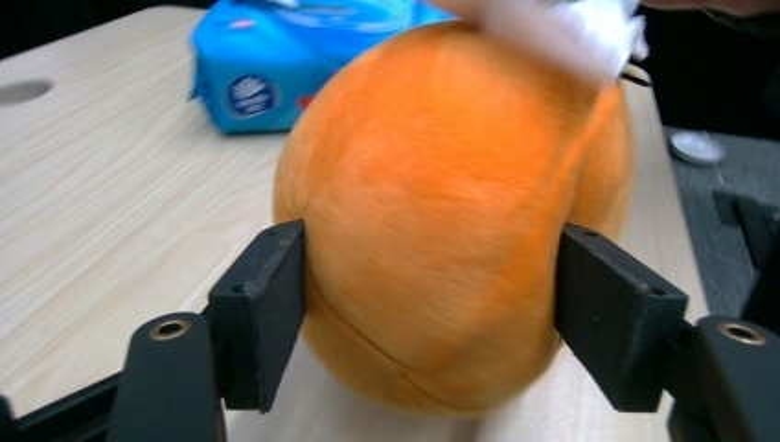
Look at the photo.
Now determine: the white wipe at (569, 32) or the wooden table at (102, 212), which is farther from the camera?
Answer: wooden table
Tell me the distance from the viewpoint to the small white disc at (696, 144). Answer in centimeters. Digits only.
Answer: 130.1
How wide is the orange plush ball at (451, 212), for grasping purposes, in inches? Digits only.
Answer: 2.8
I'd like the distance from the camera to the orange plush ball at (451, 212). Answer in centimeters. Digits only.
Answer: 8.2
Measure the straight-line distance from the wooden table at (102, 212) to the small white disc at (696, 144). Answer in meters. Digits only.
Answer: 1.615
